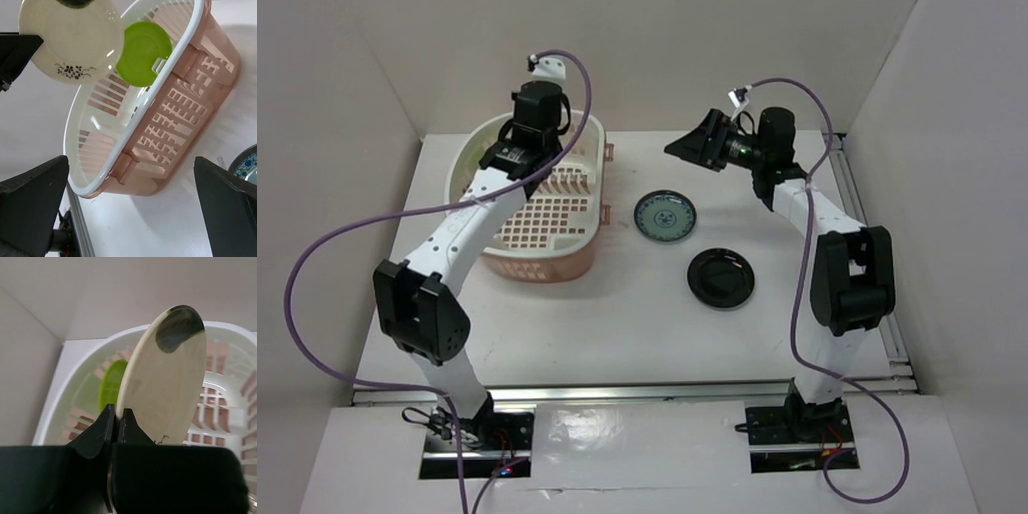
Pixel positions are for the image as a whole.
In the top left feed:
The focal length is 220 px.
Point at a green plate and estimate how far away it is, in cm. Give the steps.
Pixel: (142, 53)
Edges: (137, 86), (153, 22)
Size in pixels = √((153 - 137)² + (86 - 22)²) = 66 px
Physical size ≈ 15.0 cm
Distance from the camera = focal length × physical size / size in pixels = 220 × 15.0 / 66 = 50.0 cm
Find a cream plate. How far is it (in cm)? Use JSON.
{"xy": [69, 42], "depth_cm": 33.9}
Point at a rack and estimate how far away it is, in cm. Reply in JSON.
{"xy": [178, 112], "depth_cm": 35.7}
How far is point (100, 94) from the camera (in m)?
0.596
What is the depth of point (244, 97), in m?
0.379
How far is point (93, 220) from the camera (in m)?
0.621
